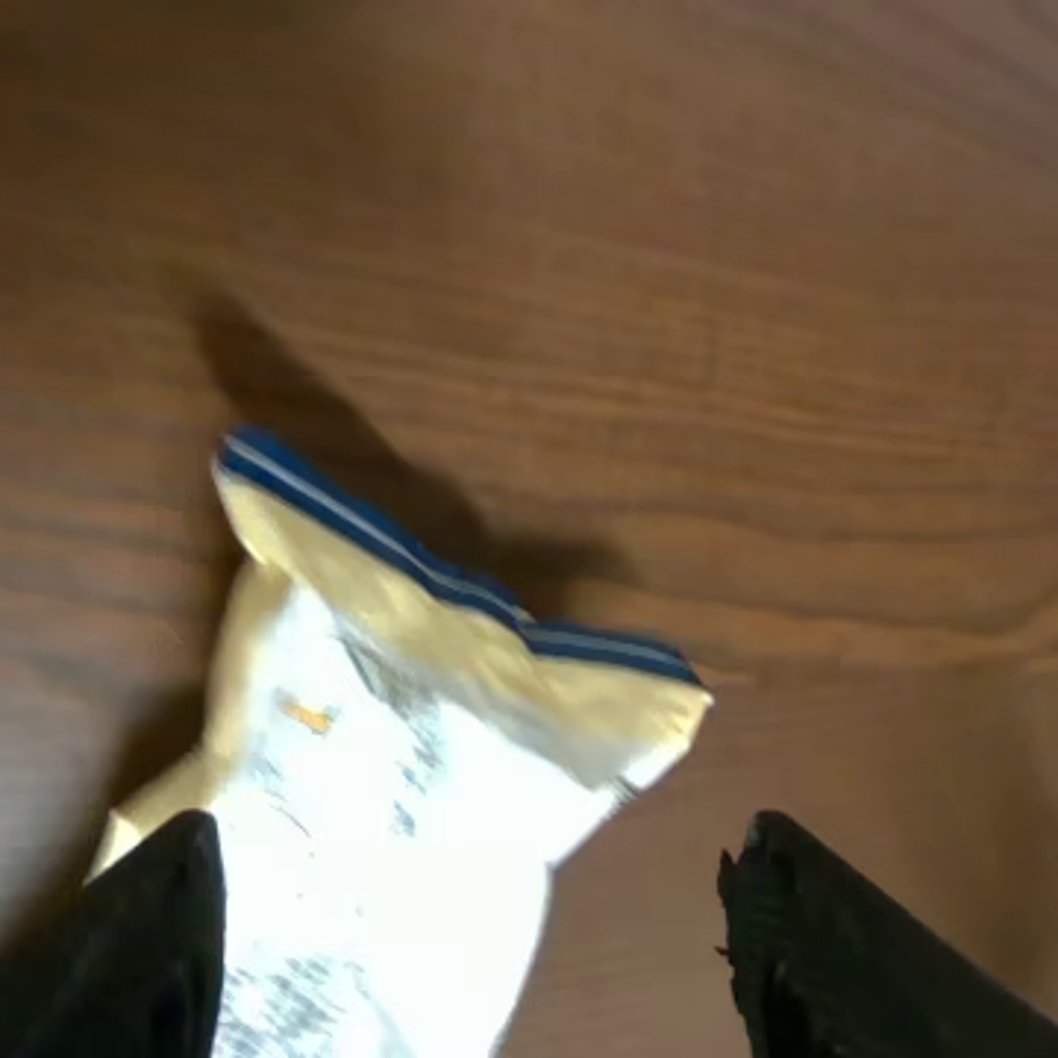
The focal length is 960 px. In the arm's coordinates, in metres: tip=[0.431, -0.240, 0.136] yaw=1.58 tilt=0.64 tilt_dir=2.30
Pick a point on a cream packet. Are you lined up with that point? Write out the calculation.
Cream packet: pixel (436, 730)
Spot straight below the gripper: (237, 702)
Gap right in the picture ≈ 0.033 m
Gap up in the picture ≈ -0.006 m
Picture right, in the arm's axes = (cos(yaw), sin(yaw)) = (cos(1.58), sin(1.58)) = (-0.009, 1.000)
Picture up, in the arm's axes = (-sin(yaw), cos(yaw)) = (-1.000, -0.009)
Move = gap right × picture right + gap up × picture up = 0.033 × (-0.009, 1.000) + (-0.006) × (-1.000, -0.009) = (0.006, 0.033) m
Target = tip + move = (0.431, -0.240) + (0.006, 0.033) = (0.437, -0.207) m
Length of the move = √(0.006² + 0.033²) = 0.034 m
Lined up (within 0.02 m)? 0.034 ≥ 0.02, so no
